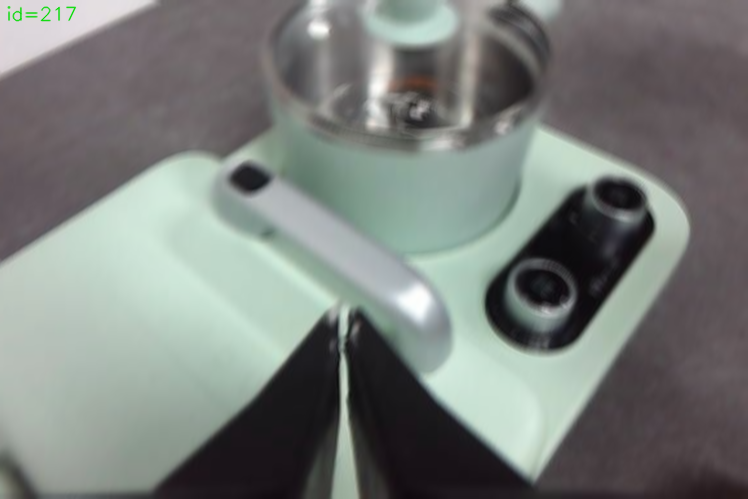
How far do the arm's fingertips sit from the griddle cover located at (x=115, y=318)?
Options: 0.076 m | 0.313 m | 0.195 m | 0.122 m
0.195 m
